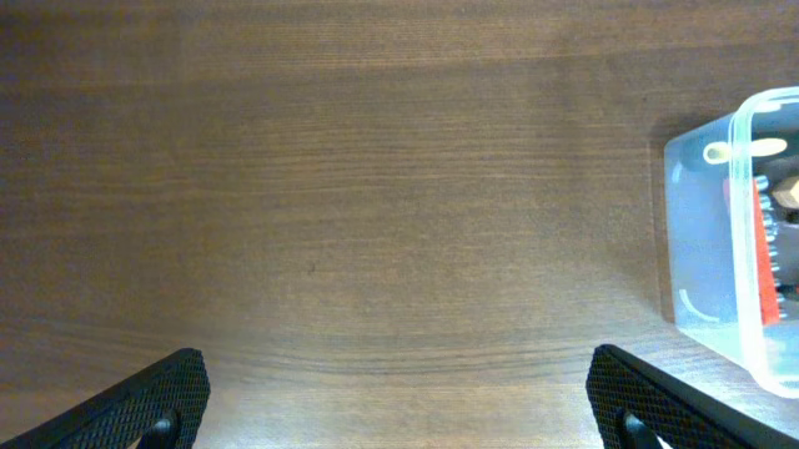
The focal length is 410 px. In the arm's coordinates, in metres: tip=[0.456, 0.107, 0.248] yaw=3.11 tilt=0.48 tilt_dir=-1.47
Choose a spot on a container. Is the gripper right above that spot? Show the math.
Container: at (714, 168)
Going straight down, the gripper lands at: (419, 269)
Error right in the picture ≈ 0.212 m
Error up in the picture ≈ 0.080 m
Picture right, in the arm's axes = (cos(yaw), sin(yaw)) = (cos(3.11), sin(3.11)) = (-1.000, 0.032)
Picture up, in the arm's axes = (-sin(yaw), cos(yaw)) = (-0.032, -1.000)
Move = error right * picture right + error up * picture up = 0.212 * (-1.000, 0.032) + 0.080 * (-0.032, -1.000) = (-0.215, -0.073) m
Target = tip + move = (0.456, 0.107) + (-0.215, -0.073) = (0.241, 0.034) m
Length of the move = sqrt((-0.215)^2 + (-0.073)^2) = 0.227 m
Lined up (within 0.02 m)? 0.227 >= 0.02, so no
